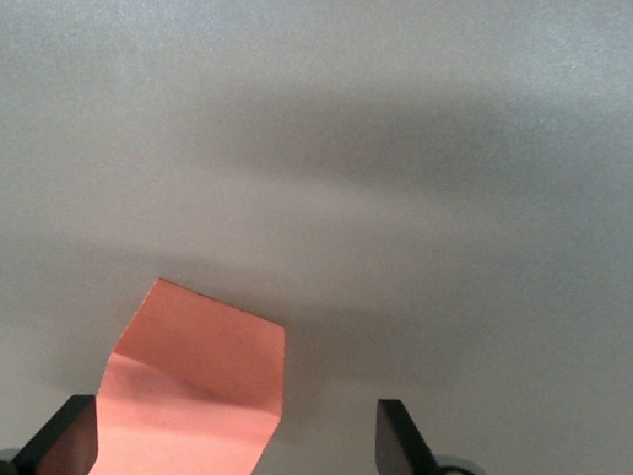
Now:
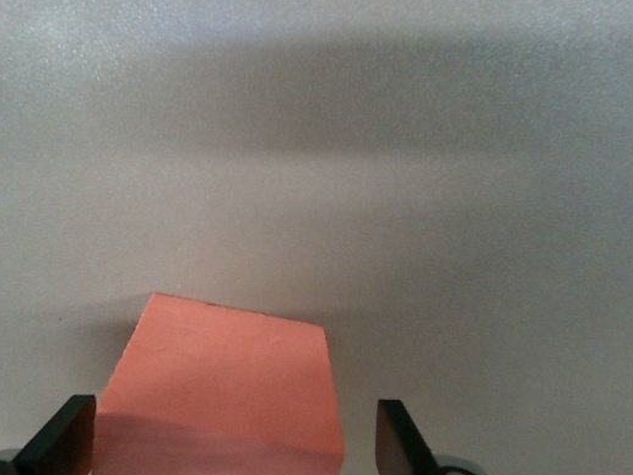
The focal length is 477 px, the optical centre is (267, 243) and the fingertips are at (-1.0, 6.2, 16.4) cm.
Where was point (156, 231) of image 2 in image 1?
[169, 226]
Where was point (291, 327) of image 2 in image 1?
[259, 323]
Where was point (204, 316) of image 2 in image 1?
[194, 302]
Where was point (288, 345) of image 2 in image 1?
[254, 336]
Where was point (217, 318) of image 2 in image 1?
[204, 306]
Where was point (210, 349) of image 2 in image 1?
[196, 327]
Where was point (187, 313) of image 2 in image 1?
[181, 298]
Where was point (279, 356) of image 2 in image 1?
[247, 341]
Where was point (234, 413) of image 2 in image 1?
[207, 374]
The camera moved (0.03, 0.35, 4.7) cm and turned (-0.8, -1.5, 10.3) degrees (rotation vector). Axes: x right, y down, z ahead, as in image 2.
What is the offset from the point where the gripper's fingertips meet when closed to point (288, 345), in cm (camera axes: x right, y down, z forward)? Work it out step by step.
Match in image 1: (254, 336)
Lens distortion: small
Without the rotation = (254, 336) rotated by (0.8, 1.5, -10.3) degrees = (283, 329)
Disparity in y = 329 − 345 = -16 px
Pixels from centre = 329 − 243 = 86 px
Depth = (focal length × move down − pixels from centre × move ahead) ÷ disparity = (477 × 0.35 − 86 × 4.7) ÷ (-16) = (166.95 − 404.2) ÷ (-16) = -237.25 ÷ (-16) = 14.8 cm
Right of the camera = (x − centre x) × depth ÷ focal length = (288 − 267) × 14.8 ÷ 477 = 0.7 cm
Down from the camera = (y − centre y) × depth ÷ focal length = (345 − 243) × 14.8 ÷ 477 = 3.2 cm
From the fingertips = (right, down, depth) − fingertips = (0.7, 3.2, 14.8) − (-1.0, 6.2, 16.4) = (1.7, -3.0, -1.6) cm
Would the fingertips close on that exact spot? no
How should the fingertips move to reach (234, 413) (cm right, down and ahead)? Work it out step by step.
Match in image 1: (207, 374)
Lens distortion: small
Without the rotation = (207, 374) rotated by (0.8, 1.5, -10.3) degrees = (243, 374)
Disparity in y = 374 − 413 = -39 px
Pixels from centre = 374 − 243 = 131 px
Depth = (focal length × move down − pixels from centre × move ahead) ÷ disparity = (477 × 0.35 − 131 × 4.7) ÷ (-39) = (166.95 − 615.7) ÷ (-39) = -448.75 ÷ (-39) = 11.5 cm
Right of the camera = (x − centre x) × depth ÷ focal length = (234 − 267) × 11.5 ÷ 477 = -0.8 cm
Down from the camera = (y − centre y) × depth ÷ focal length = (413 − 243) × 11.5 ÷ 477 = 4.1 cm
From the fingertips = (right, down, depth) − fingertips = (-0.8, 4.1, 11.5) − (-1.0, 6.2, 16.4) = (0.2, -2.1, -4.9) cm
Would the fingertips close on that exact spot? no
